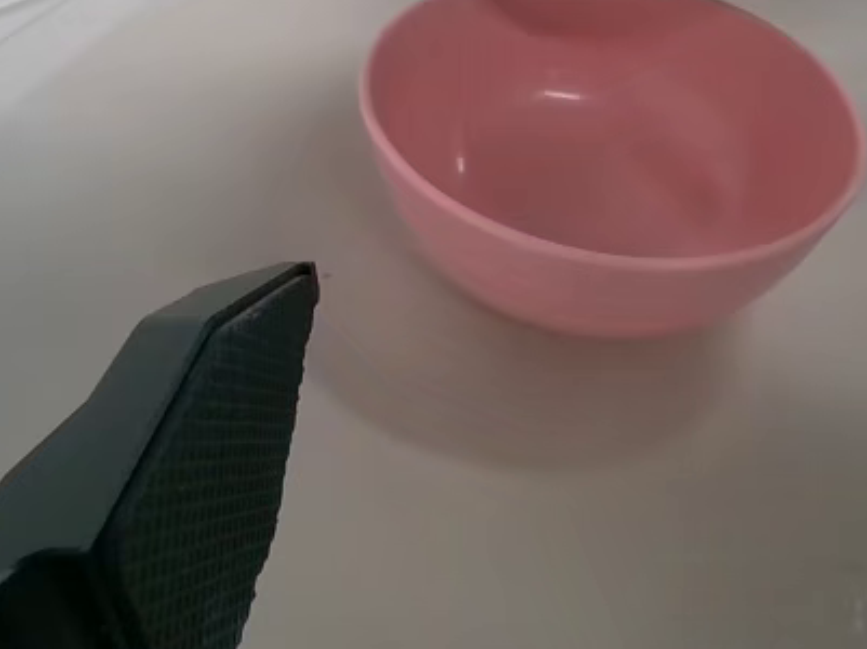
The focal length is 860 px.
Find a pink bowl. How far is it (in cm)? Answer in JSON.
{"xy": [617, 154], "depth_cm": 28.1}
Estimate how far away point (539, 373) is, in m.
0.218
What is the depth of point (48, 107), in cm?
28.7
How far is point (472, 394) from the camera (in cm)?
21.2
